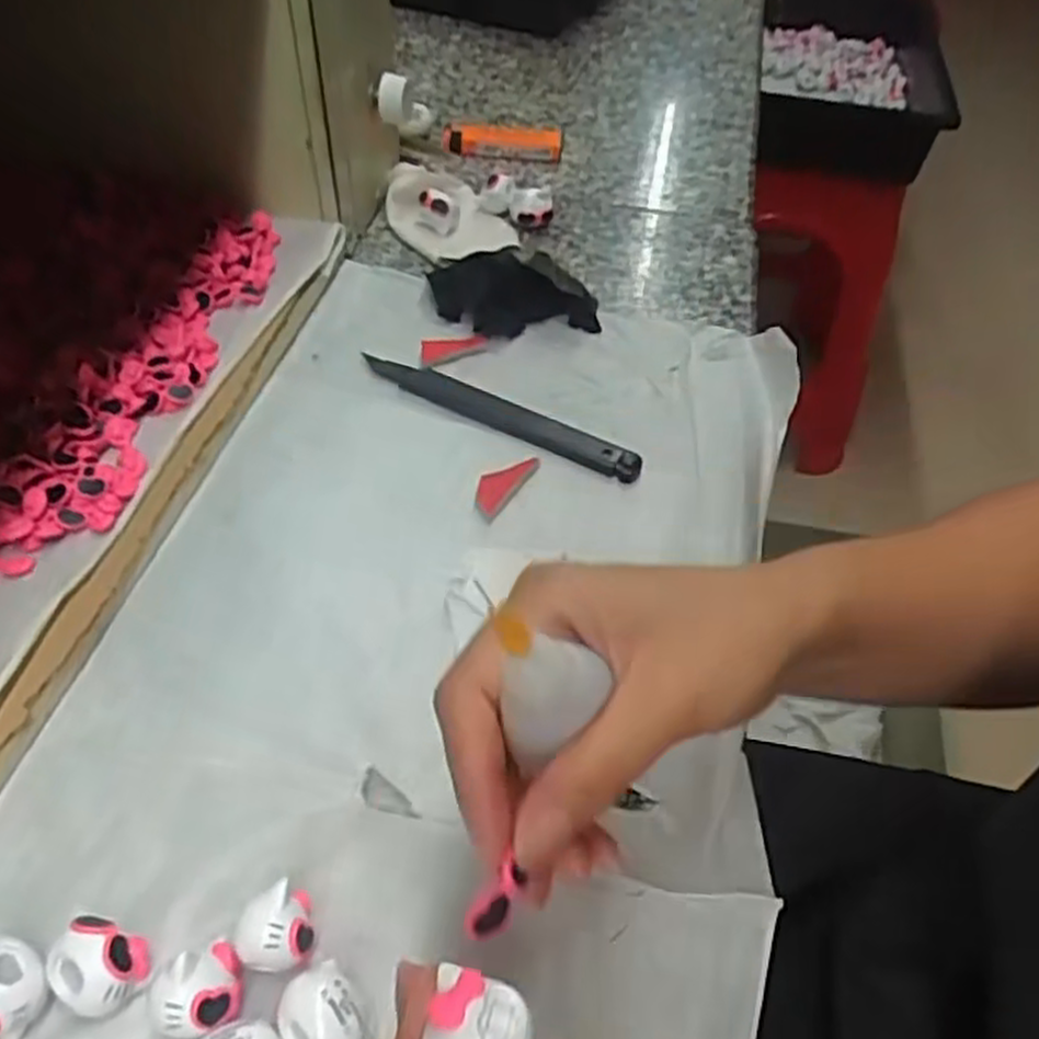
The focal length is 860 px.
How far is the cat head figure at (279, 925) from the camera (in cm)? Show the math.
Opposite edges: (282, 877), (282, 973)
Actual span across the line of sight ≈ 2.7 cm
Span in pixels = 973 - 877 = 96 px
Distance = focal length * actual span / span in pixels = 860 * 2.7 / 96 = 24.2 cm
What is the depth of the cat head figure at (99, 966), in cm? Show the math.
Opposite edges: (46, 965), (152, 965)
Actual span across the line of sight ≈ 2.9 cm
Span in pixels = 152 - 46 = 106 px
Distance = focal length * actual span / span in pixels = 860 * 2.9 / 106 = 23.5 cm
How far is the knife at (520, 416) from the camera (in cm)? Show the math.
Opposite edges: (363, 357), (640, 472)
Actual span across the line of sight ≈ 13.8 cm
Span in pixels = sqrt((640 - 363)^2 + (472 - 357)^2) = 300 px
Distance = focal length * actual span / span in pixels = 860 * 13.8 / 300 = 39.6 cm
